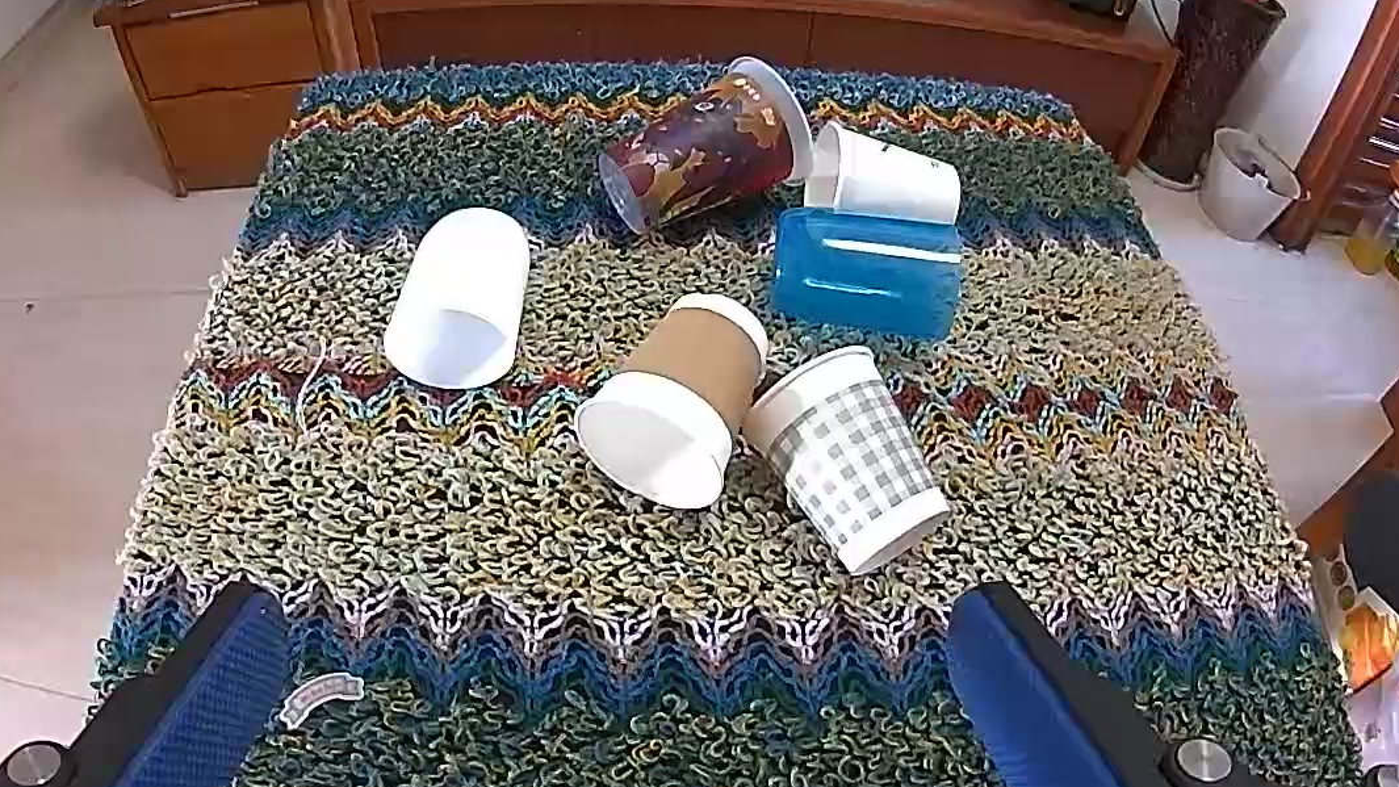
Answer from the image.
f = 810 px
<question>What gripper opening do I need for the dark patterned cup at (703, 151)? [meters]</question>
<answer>It measures about 0.067m.</answer>
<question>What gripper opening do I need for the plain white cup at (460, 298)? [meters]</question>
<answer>It measures about 0.061m.</answer>
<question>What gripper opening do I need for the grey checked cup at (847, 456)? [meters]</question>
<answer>It measures about 0.061m.</answer>
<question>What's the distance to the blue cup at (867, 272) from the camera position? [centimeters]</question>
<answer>Depth: 40.7cm.</answer>
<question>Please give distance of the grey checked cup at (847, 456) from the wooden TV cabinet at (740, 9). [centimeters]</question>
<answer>About 122.8cm.</answer>
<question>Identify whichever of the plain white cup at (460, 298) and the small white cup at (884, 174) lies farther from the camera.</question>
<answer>The small white cup, it's more distant.</answer>
